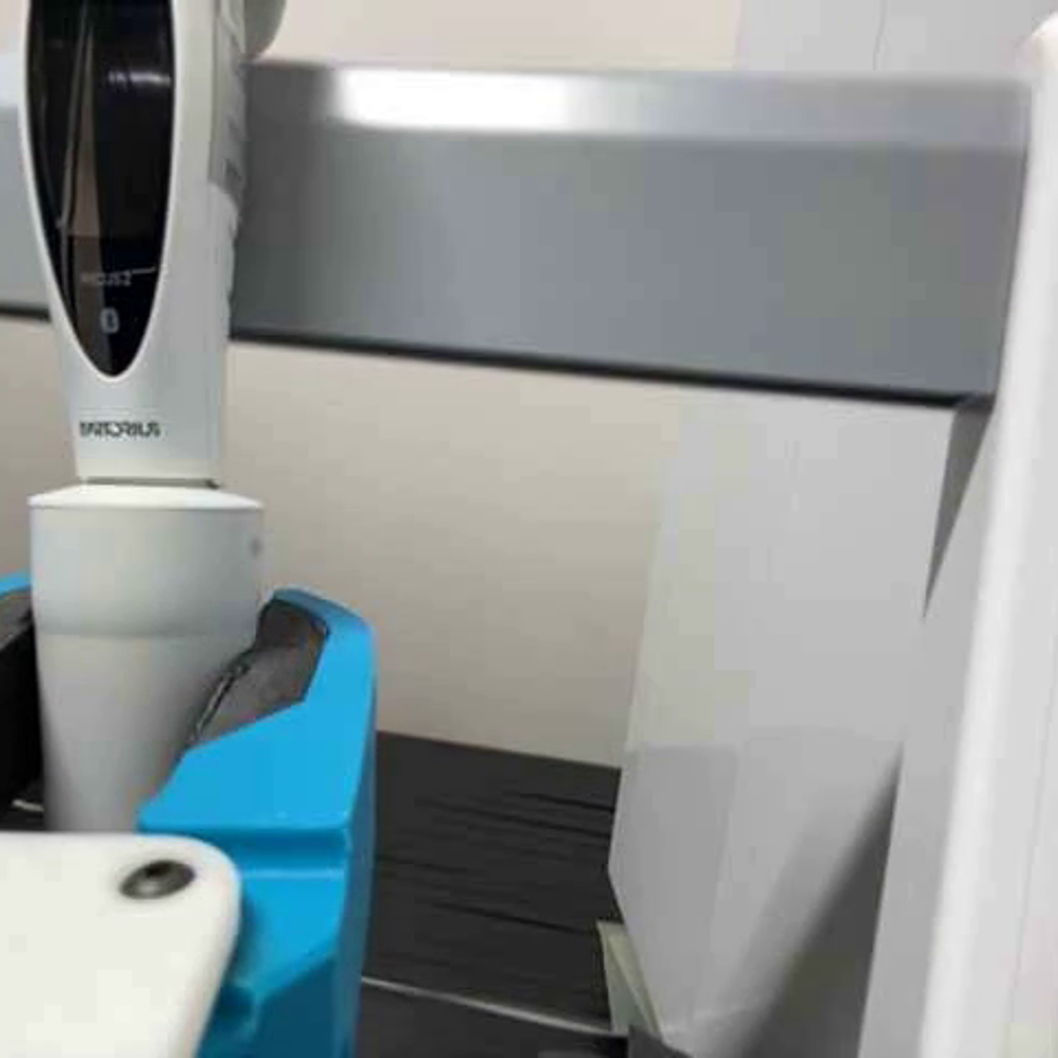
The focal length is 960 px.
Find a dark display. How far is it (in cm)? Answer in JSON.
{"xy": [98, 54], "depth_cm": 10.6}
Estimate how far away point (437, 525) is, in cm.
81.0
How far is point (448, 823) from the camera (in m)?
0.628
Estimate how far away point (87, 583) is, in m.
0.107
